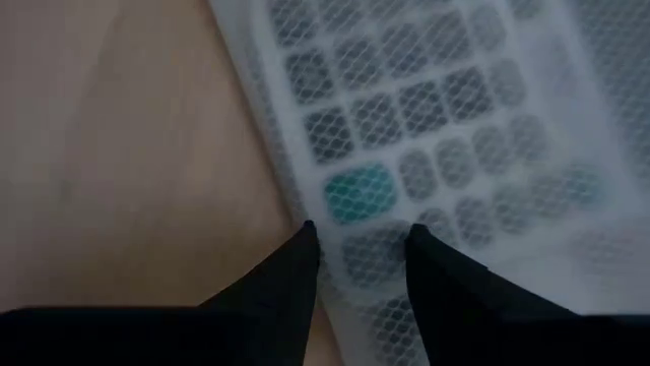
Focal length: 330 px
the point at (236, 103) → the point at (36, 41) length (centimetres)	6.1
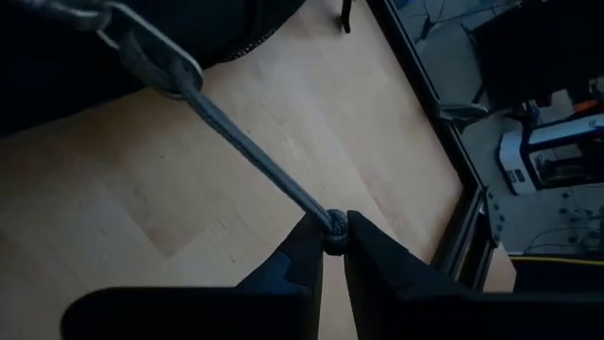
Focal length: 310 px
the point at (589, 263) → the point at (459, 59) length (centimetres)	229.6
